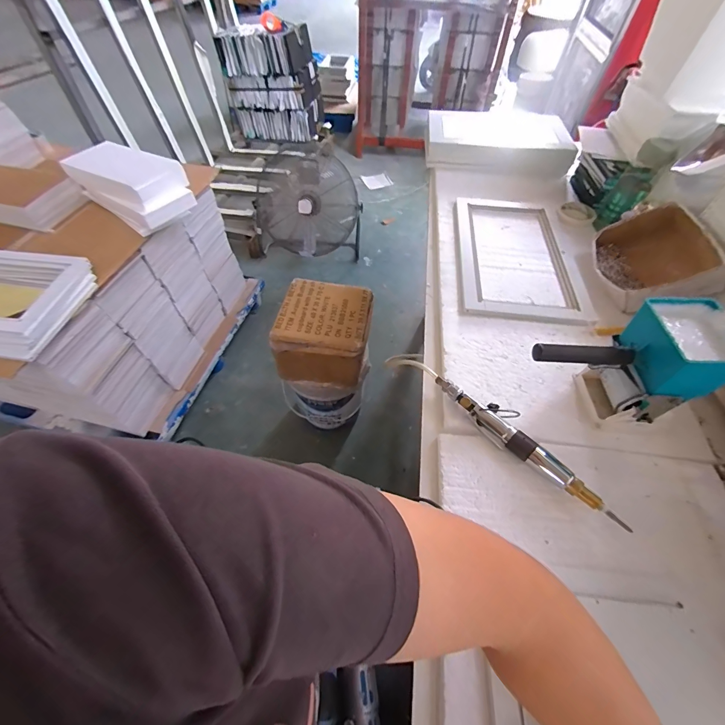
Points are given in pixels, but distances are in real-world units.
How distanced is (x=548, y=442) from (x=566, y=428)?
43 millimetres

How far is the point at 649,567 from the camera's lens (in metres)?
0.427

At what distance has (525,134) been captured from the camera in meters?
1.139

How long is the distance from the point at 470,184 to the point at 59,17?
1.934 meters

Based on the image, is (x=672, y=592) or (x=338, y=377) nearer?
(x=672, y=592)

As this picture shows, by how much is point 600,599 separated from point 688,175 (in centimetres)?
83.0

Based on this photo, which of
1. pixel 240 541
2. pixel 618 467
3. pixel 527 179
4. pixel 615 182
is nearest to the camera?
pixel 240 541

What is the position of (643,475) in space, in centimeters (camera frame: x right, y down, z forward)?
(41.4, 16.6, 50.0)

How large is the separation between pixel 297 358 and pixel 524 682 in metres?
0.863

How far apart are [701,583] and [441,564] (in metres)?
0.451

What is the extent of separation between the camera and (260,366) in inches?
62.48

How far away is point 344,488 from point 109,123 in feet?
9.091

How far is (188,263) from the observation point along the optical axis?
1283mm

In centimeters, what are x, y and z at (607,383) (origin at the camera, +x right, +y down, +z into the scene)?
(39.1, 3.4, 54.2)

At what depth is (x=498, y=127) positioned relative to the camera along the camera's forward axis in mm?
1168

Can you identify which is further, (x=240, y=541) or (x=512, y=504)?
(x=512, y=504)

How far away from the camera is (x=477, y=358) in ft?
2.048

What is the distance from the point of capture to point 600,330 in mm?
666

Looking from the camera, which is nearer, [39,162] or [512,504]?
[512,504]

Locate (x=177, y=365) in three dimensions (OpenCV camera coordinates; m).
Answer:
(-0.745, 0.011, 1.367)

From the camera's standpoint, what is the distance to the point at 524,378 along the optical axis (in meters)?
0.598

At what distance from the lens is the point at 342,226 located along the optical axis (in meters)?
2.110

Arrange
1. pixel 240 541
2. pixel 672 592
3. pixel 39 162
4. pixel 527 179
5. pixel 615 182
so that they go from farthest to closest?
pixel 39 162 > pixel 527 179 > pixel 615 182 > pixel 672 592 > pixel 240 541
